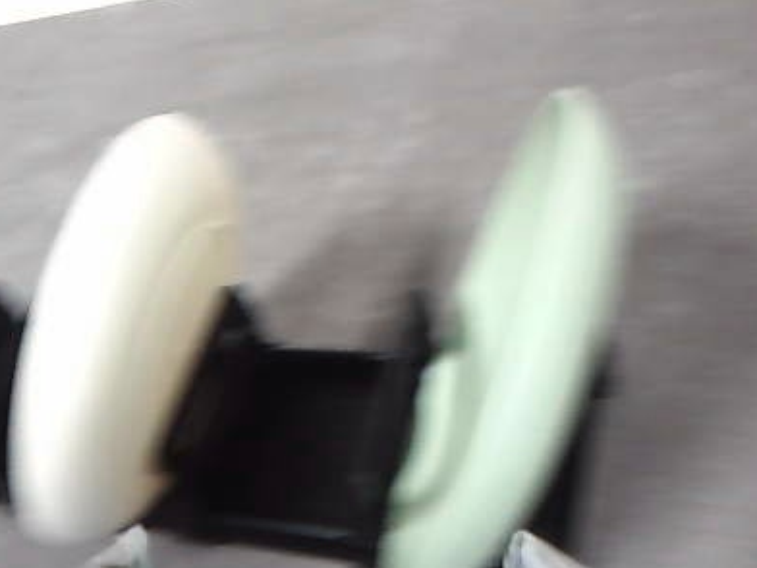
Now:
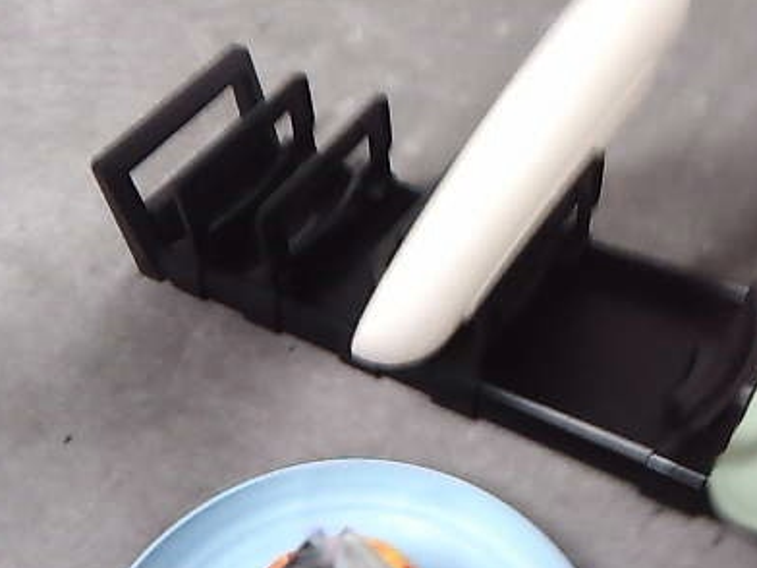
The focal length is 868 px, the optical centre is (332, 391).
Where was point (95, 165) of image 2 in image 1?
out of view
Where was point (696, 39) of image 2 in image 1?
[339, 119]
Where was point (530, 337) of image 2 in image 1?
[243, 452]
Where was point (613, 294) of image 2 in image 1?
[304, 388]
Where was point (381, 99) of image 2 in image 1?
hidden
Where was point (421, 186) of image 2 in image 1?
hidden
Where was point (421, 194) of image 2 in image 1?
hidden
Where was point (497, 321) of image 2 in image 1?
[188, 464]
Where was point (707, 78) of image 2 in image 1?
[353, 154]
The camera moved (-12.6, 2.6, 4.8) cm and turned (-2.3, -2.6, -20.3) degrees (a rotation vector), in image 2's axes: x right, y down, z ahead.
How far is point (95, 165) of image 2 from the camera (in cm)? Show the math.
Match in image 1: out of view, so can't triangulate
Depth ≈ 44.2 cm
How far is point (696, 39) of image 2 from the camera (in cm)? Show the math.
Match in image 1: (339, 119)
Lens distortion: small
Without the rotation = (339, 119) rotated by (2.3, 2.6, 20.3) degrees = (480, 107)
Parallax in x = 480 − 696 = -216 px
Pixels from centre = 480 − 332 = 148 px
Depth = (focal length × move right − pixels from centre × move ahead) ÷ parallax = (868 × (-12.6) − 148 × 4.8) ÷ (-216) = (-10936.8 − 710.4) ÷ (-216) = -11647.2 ÷ (-216) = 53.9 cm
